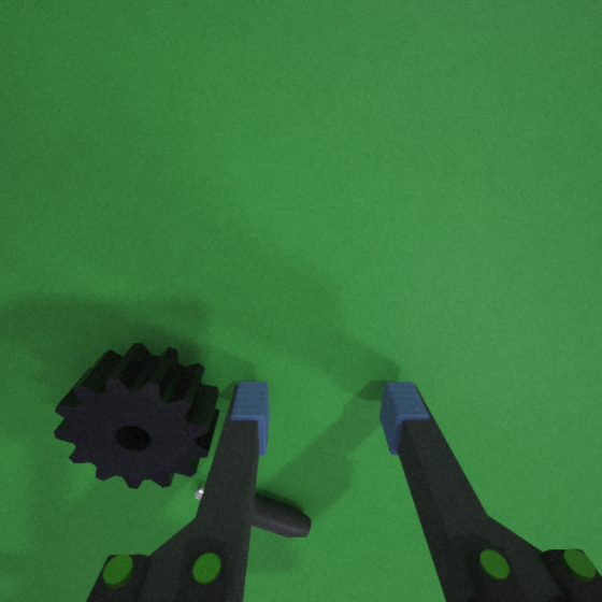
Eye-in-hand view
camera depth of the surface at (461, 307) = 10.4 centimeters
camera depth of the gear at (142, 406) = 9.6 centimeters
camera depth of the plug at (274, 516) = 13.1 centimeters
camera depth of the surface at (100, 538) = 14.9 centimeters
